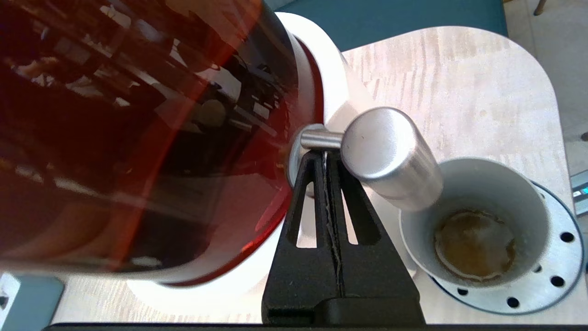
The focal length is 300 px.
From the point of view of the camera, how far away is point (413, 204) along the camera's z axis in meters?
0.11

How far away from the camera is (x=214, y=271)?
0.507 feet

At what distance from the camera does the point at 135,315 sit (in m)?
0.56

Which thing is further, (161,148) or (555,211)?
(555,211)

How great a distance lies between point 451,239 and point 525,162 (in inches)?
4.60

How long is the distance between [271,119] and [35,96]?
3.14 inches

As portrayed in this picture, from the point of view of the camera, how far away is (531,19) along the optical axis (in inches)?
40.92

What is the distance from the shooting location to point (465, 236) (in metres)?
0.26

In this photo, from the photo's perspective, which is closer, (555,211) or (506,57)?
(555,211)

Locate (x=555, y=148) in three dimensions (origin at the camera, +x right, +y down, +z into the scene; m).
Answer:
(0.252, -0.022, 0.285)

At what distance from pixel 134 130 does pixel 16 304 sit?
2.908 feet

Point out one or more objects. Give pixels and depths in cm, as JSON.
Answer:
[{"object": "dispenser tap", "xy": [390, 158], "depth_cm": 8.6}]

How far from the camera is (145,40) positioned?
0.304 feet

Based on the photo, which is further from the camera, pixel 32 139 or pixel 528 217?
pixel 528 217

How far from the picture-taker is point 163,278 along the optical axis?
0.16 metres

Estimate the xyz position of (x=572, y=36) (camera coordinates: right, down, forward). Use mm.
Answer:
(898, -433, 956)

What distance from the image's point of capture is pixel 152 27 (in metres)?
0.09

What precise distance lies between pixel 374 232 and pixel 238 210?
0.07 meters
